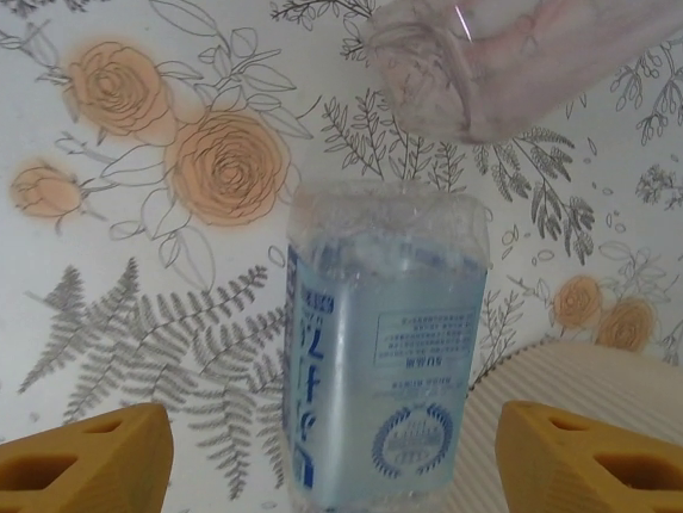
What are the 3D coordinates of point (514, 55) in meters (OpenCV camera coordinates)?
(0.041, -0.048, 0.112)

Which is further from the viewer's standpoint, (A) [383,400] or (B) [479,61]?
(A) [383,400]

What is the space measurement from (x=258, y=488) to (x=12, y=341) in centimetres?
11.5

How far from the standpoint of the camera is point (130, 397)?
0.174 metres

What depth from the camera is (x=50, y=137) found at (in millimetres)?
141

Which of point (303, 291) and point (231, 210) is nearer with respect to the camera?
point (303, 291)

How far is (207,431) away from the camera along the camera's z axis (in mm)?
188

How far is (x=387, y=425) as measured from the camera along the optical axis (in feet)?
0.474

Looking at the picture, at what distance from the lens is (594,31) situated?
0.115m

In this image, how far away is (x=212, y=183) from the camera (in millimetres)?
160

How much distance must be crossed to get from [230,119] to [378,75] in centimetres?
5.5

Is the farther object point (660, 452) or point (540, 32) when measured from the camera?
point (540, 32)

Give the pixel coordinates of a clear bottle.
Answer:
(384, 351)

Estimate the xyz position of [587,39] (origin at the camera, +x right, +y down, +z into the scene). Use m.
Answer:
(0.060, -0.053, 0.115)

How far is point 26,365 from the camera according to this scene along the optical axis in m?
0.159

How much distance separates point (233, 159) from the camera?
0.160 metres

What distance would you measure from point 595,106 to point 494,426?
141 millimetres

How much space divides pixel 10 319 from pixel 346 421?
0.116 m
